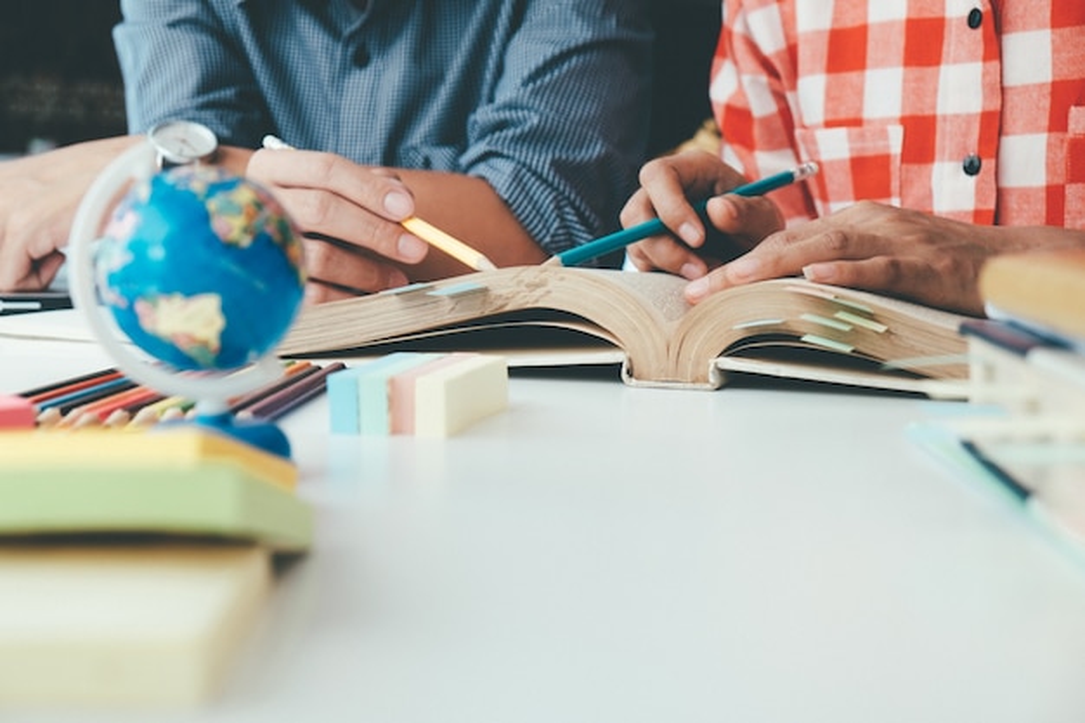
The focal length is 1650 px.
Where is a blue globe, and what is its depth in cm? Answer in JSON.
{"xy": [201, 269], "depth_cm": 69.7}
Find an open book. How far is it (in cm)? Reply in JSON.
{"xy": [654, 328], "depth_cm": 92.5}
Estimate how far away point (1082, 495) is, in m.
0.618
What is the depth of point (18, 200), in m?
1.291
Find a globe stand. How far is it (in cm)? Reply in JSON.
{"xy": [130, 363], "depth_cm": 69.0}
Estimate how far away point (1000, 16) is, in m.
1.414
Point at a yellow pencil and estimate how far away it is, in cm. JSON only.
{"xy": [420, 227], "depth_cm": 106.9}
